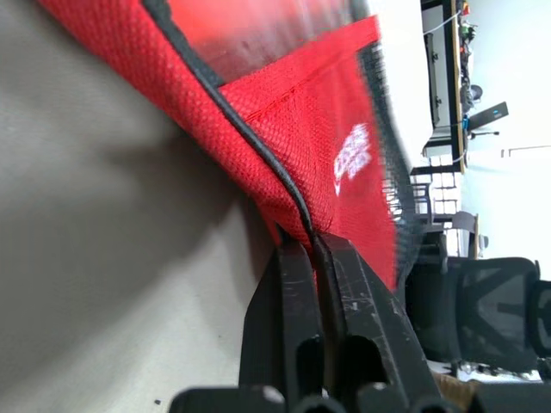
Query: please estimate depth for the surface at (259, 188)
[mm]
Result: Estimated at 80 mm.
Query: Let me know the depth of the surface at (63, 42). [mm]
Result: Its depth is about 70 mm.
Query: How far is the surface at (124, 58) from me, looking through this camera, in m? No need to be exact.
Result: Depth: 0.06 m.
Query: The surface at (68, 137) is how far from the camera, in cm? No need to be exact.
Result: 7 cm, roughly.
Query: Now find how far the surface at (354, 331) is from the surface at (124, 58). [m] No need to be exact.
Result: I get 0.07 m.
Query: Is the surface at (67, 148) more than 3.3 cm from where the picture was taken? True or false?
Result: True
